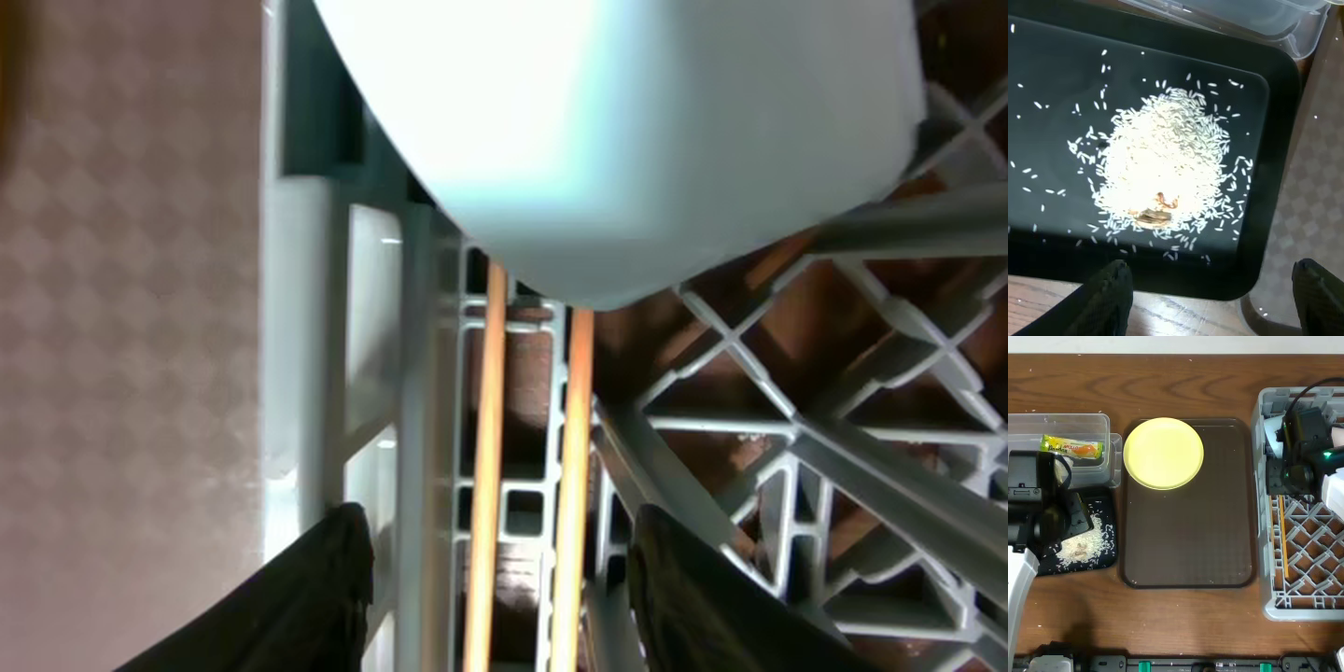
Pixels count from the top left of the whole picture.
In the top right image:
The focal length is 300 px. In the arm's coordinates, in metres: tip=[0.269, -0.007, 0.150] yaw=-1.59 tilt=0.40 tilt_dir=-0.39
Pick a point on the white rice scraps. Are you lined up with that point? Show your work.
White rice scraps: at (1161, 173)
Where the gripper would land: (1181, 193)
Offset right in the image ≈ -0.015 m
Offset up in the image ≈ 0.017 m
Image right, in the arm's axes = (cos(yaw), sin(yaw)) = (cos(-1.59), sin(-1.59)) = (-0.019, -1.000)
Image up, in the arm's axes = (-sin(yaw), cos(yaw)) = (1.000, -0.019)
Move = offset right × image right + offset up × image up = -0.015 × (-0.019, -1.000) + 0.017 × (1.000, -0.019) = (0.017, 0.015) m
Goal = tip + move = (0.269, -0.007) + (0.017, 0.015) = (0.286, 0.008) m
Length of the move = √(0.017² + 0.015²) = 0.023 m
Lined up (within 0.02 m)? 0.023 ≥ 0.02, so no
